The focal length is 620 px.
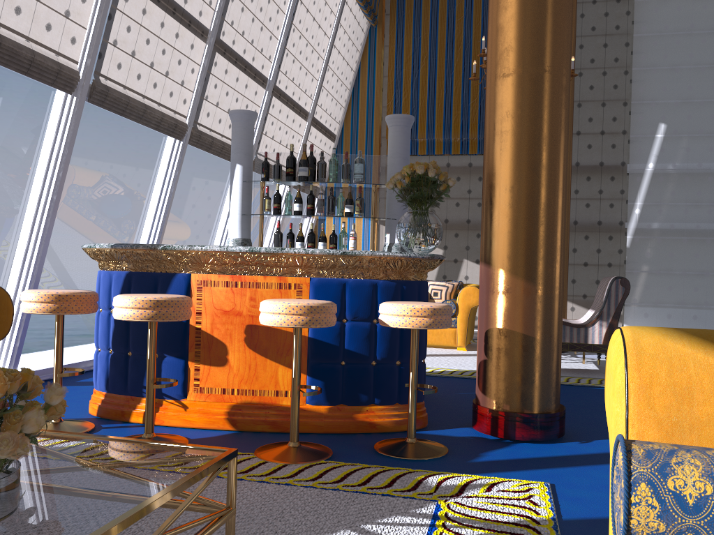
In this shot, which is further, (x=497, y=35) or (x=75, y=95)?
(x=75, y=95)

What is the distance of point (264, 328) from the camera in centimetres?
359

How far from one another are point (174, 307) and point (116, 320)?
0.85 m

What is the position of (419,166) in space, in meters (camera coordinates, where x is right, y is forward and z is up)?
(0.36, 3.62, 0.59)

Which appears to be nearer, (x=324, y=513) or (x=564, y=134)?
(x=324, y=513)

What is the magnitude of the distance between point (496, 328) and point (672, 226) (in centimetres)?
668

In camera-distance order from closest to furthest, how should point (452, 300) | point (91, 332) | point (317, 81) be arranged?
point (452, 300), point (317, 81), point (91, 332)

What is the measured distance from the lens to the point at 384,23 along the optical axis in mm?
10316

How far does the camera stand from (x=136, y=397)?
3710mm

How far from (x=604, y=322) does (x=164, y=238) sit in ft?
80.7

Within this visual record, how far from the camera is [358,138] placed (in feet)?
33.7

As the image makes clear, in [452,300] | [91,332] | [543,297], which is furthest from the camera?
[91,332]

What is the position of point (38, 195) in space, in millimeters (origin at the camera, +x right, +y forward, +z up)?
(-2329, 4588, 526)

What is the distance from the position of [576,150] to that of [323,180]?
546 cm

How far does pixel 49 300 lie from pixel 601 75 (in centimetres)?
869

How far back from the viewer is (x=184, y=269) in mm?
3650

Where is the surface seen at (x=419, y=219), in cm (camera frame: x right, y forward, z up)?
(37, 366, 28)

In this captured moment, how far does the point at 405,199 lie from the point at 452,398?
1.78 m

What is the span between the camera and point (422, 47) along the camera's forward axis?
9918 millimetres

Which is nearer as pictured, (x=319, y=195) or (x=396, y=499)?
(x=396, y=499)

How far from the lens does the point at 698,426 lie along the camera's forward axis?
3.93 ft

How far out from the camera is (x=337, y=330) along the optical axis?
3.58m

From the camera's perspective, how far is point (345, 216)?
4729 mm
